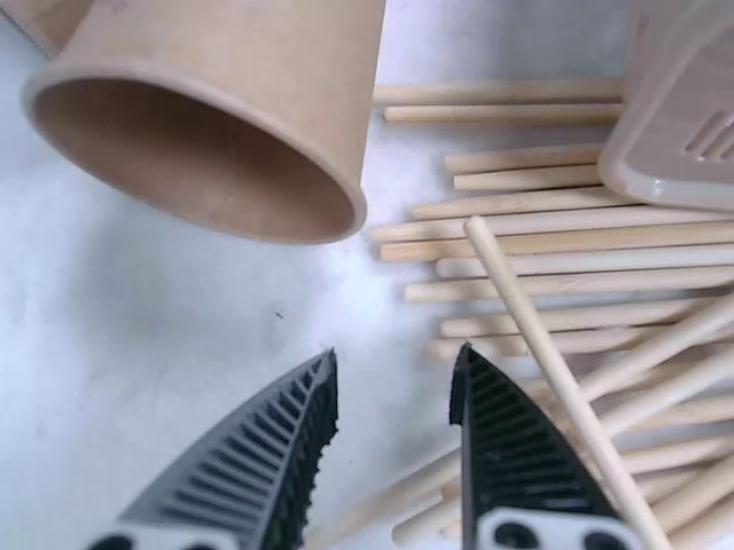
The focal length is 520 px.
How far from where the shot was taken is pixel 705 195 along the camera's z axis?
154 mm

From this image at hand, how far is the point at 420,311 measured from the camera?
16.4 centimetres

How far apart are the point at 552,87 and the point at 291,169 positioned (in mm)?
86

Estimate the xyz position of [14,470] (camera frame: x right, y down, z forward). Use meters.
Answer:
(-0.117, 0.064, 0.172)

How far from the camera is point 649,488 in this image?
0.15m

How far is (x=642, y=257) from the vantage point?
159mm

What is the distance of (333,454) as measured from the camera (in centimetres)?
16.1

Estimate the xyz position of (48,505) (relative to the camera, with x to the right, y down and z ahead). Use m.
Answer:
(-0.103, 0.074, 0.168)

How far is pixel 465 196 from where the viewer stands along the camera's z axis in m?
0.17

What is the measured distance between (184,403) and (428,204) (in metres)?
0.10

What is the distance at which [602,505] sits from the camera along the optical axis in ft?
0.26

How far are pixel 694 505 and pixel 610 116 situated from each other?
11.7 centimetres

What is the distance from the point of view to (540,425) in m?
0.10

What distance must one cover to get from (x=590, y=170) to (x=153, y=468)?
0.17m

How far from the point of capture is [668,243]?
6.19 inches

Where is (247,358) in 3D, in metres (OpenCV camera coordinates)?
(-0.039, 0.026, 0.167)

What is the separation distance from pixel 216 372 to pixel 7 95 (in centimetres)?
14.2
